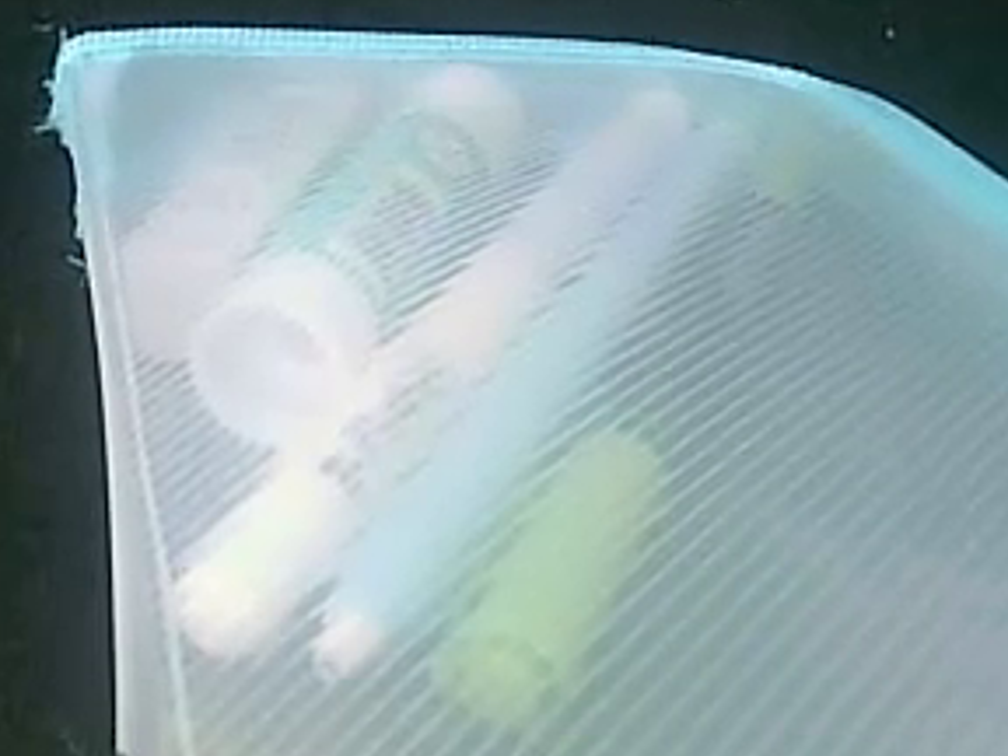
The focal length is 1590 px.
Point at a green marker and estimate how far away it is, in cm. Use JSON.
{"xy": [551, 575], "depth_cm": 22.8}
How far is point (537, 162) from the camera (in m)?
0.26
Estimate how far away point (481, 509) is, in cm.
23.2
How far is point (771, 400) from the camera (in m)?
0.25
